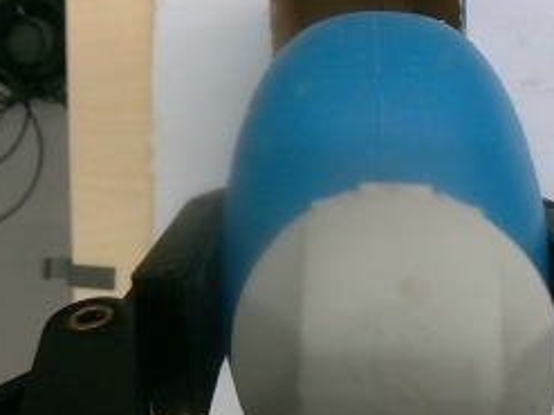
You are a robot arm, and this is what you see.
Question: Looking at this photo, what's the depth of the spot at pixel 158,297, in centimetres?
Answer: 7.4 cm

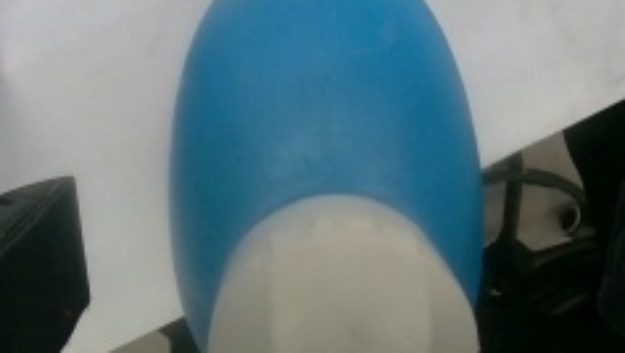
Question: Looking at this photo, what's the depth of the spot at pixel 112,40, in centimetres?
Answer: 20.7 cm

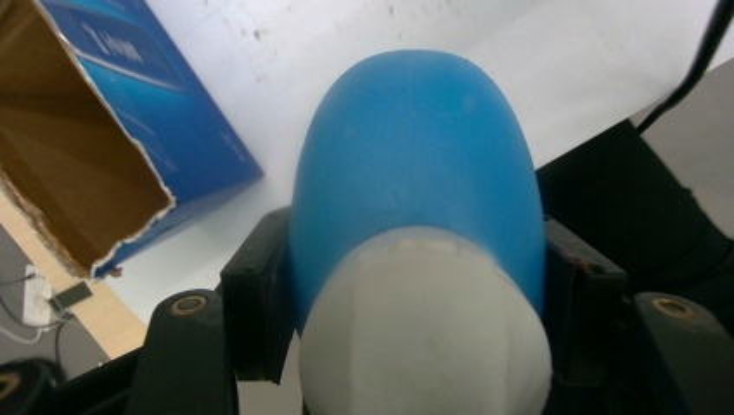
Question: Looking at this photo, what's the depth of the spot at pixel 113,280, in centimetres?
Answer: 41.1 cm

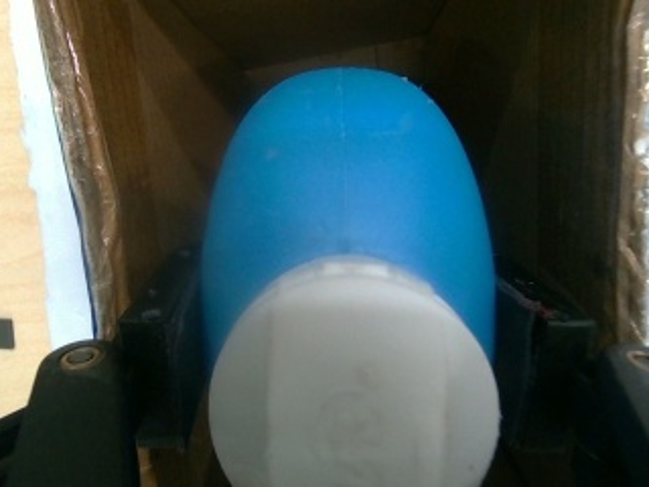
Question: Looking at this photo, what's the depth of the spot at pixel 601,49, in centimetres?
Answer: 8.2 cm

